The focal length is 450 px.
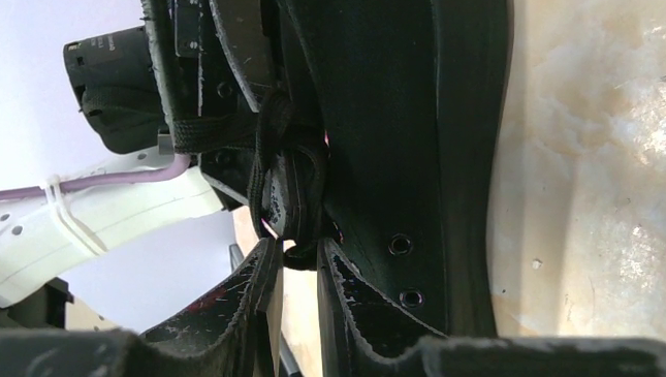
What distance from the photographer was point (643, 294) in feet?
0.40

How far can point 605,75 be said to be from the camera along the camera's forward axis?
12.2 centimetres

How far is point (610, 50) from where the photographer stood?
0.12 metres

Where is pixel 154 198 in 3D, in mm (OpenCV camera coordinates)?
(-126, 7, 307)

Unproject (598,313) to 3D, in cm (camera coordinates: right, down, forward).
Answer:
(7.9, 3.7, 13.7)

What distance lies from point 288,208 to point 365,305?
6.2 cm

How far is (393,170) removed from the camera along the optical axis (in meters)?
0.15

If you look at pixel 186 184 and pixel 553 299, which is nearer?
pixel 553 299

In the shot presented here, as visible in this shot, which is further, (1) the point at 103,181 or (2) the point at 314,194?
(1) the point at 103,181

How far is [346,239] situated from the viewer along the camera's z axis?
16.0 cm

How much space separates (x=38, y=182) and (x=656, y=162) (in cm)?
79.2

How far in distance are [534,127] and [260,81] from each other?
0.09 meters

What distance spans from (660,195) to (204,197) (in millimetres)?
263

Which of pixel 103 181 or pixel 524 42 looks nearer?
pixel 524 42

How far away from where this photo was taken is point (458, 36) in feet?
0.46

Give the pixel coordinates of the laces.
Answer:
(259, 179)

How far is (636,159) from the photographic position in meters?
0.12

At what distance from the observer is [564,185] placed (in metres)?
0.14
